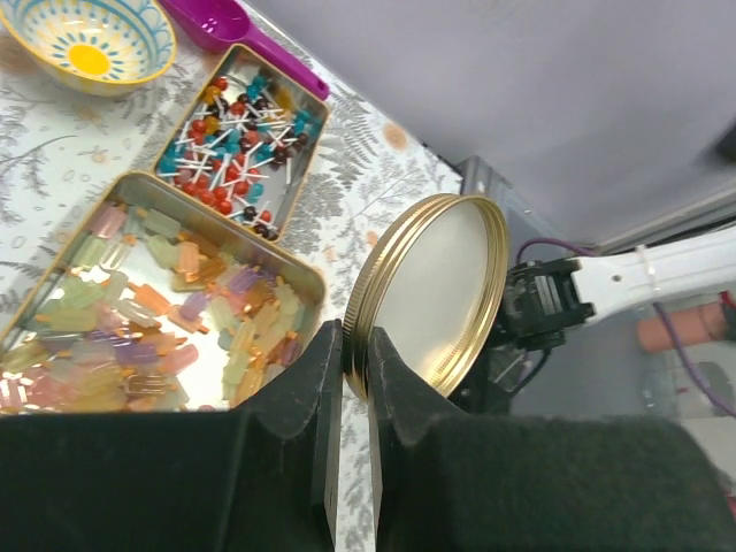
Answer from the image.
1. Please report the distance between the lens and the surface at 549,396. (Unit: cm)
Estimated at 61 cm.
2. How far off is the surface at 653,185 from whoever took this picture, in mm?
That's 658 mm.
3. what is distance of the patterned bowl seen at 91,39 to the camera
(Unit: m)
About 0.39 m.
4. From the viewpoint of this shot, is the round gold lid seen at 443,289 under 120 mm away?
No
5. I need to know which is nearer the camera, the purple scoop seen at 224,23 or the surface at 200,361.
Looks like the surface at 200,361.
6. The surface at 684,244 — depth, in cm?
Approximately 41 cm.
